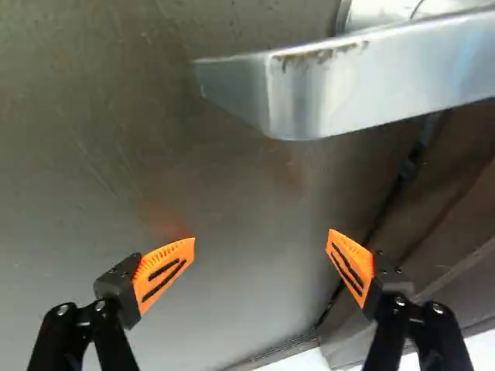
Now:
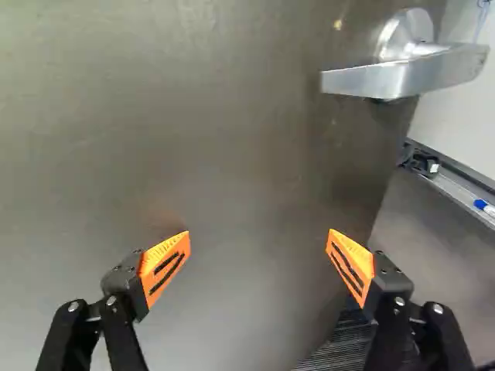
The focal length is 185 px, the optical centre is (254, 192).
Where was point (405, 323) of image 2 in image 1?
on the gripper
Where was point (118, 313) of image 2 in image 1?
on the gripper
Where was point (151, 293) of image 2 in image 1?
on the gripper
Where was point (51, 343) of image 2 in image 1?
on the gripper
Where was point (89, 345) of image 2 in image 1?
on the gripper
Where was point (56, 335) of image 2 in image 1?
on the gripper
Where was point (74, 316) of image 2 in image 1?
on the gripper
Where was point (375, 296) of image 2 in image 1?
on the gripper
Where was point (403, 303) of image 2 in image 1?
on the gripper
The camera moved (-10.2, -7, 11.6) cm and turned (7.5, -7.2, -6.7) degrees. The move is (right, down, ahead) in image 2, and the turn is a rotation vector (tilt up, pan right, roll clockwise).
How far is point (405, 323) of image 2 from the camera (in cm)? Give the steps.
Match in image 1: it moves with the camera, so can't triangulate
Depth by eye ~ 9.2 cm
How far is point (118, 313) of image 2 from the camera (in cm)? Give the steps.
Match in image 1: it moves with the camera, so can't triangulate
Depth by eye ~ 9.7 cm
